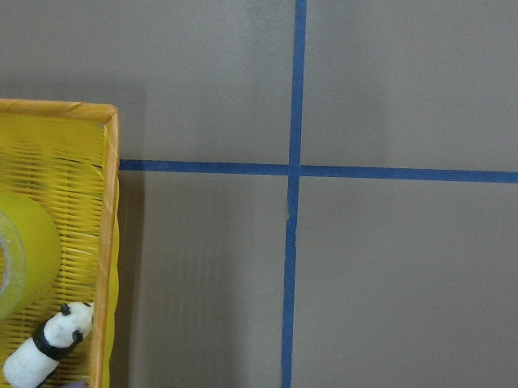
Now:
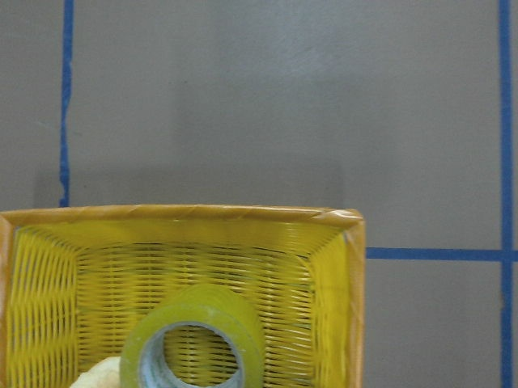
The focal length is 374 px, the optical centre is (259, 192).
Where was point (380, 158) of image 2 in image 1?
[181, 76]
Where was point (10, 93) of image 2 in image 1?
out of view
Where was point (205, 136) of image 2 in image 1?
[17, 51]
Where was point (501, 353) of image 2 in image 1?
[286, 262]
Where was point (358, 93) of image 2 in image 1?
[162, 14]
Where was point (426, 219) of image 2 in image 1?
[221, 135]
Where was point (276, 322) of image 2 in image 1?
[73, 230]
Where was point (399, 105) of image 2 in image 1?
[200, 26]
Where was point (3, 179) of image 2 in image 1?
out of view
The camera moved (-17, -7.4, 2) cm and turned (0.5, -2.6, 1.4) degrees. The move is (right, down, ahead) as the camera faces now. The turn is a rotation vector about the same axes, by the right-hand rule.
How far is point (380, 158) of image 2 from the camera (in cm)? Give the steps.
Same point in image 1: (181, 76)
Lens distortion: small
Corrected for the turn = (181, 76) rotated by (-0.5, 2.6, -1.4) degrees = (196, 82)
Shift in x = 196 - 380 = -184 px
Pixels from centre = 196 - 259 = -63 px
Depth = (focal length * move right - pixels from centre * move ahead) / shift = (374 * (-17) - (-63) * 2) / (-184) = (-6358 - (-126)) / (-184) = -6232 / (-184) = 33.9 cm
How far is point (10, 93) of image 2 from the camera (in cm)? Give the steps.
Same point in image 1: out of view, so can't triangulate
Depth by eye: about 36.5 cm
